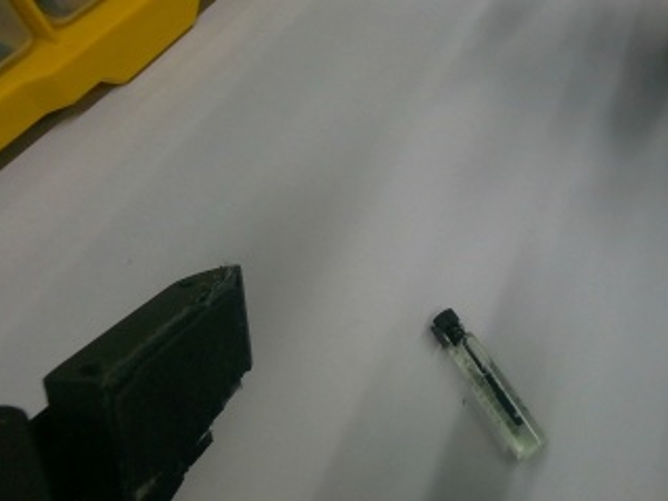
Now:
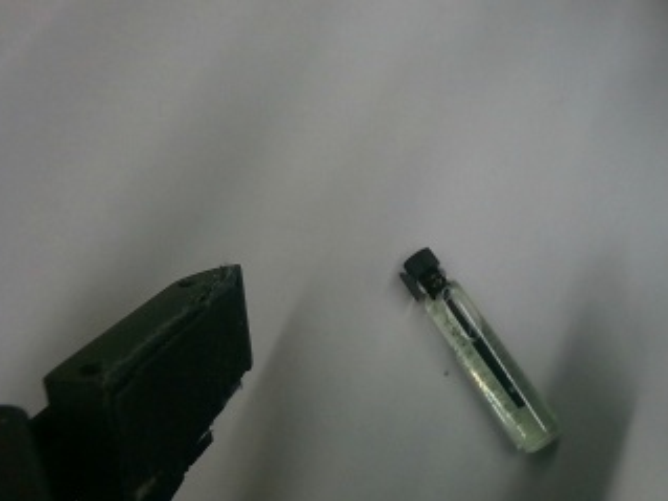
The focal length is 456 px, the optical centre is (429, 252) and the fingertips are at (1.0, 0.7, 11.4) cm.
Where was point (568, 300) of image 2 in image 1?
[555, 347]
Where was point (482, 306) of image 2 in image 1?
[491, 350]
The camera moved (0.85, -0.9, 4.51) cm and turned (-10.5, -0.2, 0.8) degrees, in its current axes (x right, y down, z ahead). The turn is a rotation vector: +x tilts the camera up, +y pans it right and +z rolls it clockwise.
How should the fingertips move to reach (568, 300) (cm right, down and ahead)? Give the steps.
In image 1: (555, 347)
Lens distortion: small
Corrected for the turn = (555, 347) rotated by (10.5, 0.2, -0.8) degrees = (555, 260)
Disparity in y = 260 − 300 = -40 px
Pixels from centre = 260 − 252 = 8 px
Depth = (focal length × move down − pixels from centre × move ahead) ÷ disparity = (456 × (-0.9) − 8 × 4.51) ÷ (-40) = (-410.4 − 36.08) ÷ (-40) = -446.48 ÷ (-40) = 11.2 cm
Right of the camera = (x − centre x) × depth ÷ focal length = (568 − 429) × 11.2 ÷ 456 = 3.4 cm
Down from the camera = (y − centre y) × depth ÷ focal length = (300 − 252) × 11.2 ÷ 456 = 1.2 cm
From the fingertips = (right, down, depth) − fingertips = (3.4, 1.2, 11.2) − (1.0, 0.7, 11.4) = (2.4, 0.5, -0.2) cm
Between the fingers? maybe
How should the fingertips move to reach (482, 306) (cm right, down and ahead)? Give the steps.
In image 1: (491, 350)
Lens distortion: small
Corrected for the turn = (491, 350) rotated by (10.5, 0.2, -0.8) degrees = (492, 264)
Disparity in y = 264 − 306 = -42 px
Pixels from centre = 264 − 252 = 12 px
Depth = (focal length × move down − pixels from centre × move ahead) ÷ disparity = (456 × (-0.9) − 12 × 4.51) ÷ (-42) = (-410.4 − 54.12) ÷ (-42) = -464.52 ÷ (-42) = 11.1 cm
Right of the camera = (x − centre x) × depth ÷ focal length = (482 − 429) × 11.1 ÷ 456 = 1.3 cm
Down from the camera = (y − centre y) × depth ÷ focal length = (306 − 252) × 11.1 ÷ 456 = 1.3 cm
From the fingertips = (right, down, depth) − fingertips = (1.3, 1.3, 11.1) − (1.0, 0.7, 11.4) = (0.3, 0.6, -0.3) cm
Between the fingers? yes
